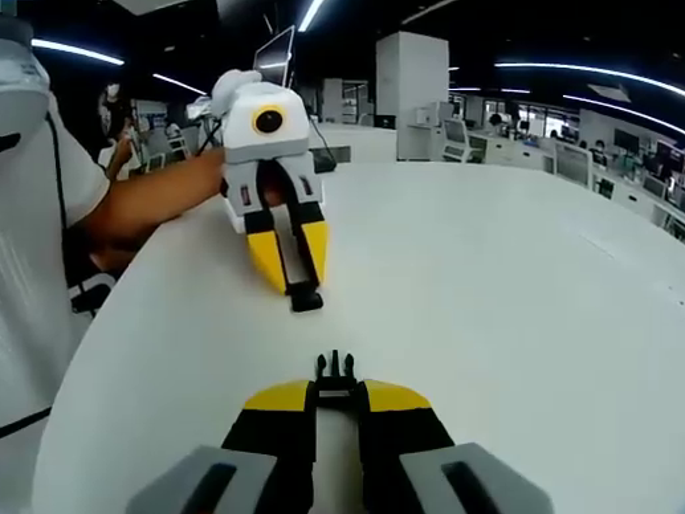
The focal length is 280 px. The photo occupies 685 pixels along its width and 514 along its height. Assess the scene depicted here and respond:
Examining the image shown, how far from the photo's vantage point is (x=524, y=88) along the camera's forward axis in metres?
3.495

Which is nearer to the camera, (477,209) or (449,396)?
(449,396)

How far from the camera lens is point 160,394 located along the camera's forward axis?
11.7 centimetres

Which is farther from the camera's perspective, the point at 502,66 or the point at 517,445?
the point at 502,66

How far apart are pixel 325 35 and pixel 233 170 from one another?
194.19 inches

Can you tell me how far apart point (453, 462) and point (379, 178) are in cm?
49.8

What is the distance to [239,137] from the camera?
21.1 cm

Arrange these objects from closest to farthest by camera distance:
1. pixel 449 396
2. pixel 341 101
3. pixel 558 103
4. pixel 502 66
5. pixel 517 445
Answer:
1. pixel 517 445
2. pixel 449 396
3. pixel 558 103
4. pixel 502 66
5. pixel 341 101

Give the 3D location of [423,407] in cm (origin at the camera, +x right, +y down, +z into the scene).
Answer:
(2.9, 5.4, 8.8)

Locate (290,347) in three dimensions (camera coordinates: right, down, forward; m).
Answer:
(-0.030, 0.052, 0.155)

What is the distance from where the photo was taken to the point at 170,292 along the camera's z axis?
0.658 ft

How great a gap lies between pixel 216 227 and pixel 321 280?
0.618 ft

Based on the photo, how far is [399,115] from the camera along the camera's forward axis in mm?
3540

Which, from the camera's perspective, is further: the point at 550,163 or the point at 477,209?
the point at 550,163

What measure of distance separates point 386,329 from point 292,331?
5.8 cm

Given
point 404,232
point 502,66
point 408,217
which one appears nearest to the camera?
point 404,232

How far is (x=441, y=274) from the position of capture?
0.723 feet

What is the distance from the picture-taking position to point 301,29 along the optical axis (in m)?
3.203

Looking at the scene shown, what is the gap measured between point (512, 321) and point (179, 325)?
229 millimetres

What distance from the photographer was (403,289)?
0.204 metres

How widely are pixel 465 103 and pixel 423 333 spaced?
18.367 ft

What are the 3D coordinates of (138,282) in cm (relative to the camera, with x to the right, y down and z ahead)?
(-18.9, 2.3, 21.2)

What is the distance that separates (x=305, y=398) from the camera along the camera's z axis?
0.096 meters
